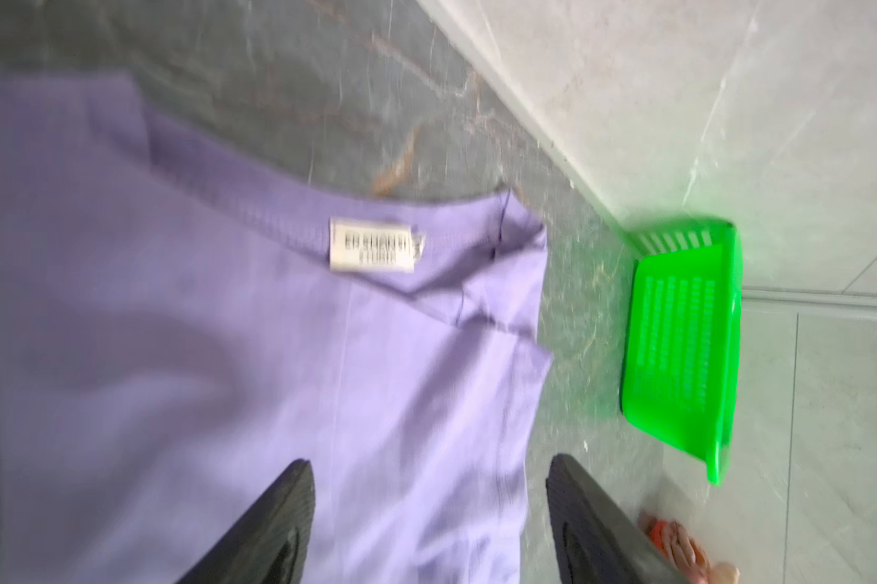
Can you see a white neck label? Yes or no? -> Yes.
